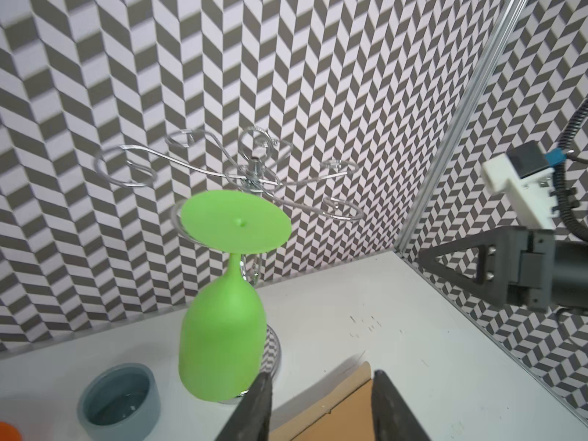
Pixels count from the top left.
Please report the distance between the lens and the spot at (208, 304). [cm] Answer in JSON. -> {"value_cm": 21.4}
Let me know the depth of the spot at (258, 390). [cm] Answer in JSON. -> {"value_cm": 7.8}
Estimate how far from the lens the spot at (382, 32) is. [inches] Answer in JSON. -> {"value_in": 17.0}
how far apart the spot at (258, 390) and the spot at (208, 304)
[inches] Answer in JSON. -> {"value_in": 6.0}
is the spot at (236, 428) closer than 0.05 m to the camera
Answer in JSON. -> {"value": false}
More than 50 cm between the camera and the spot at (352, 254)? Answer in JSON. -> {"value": true}
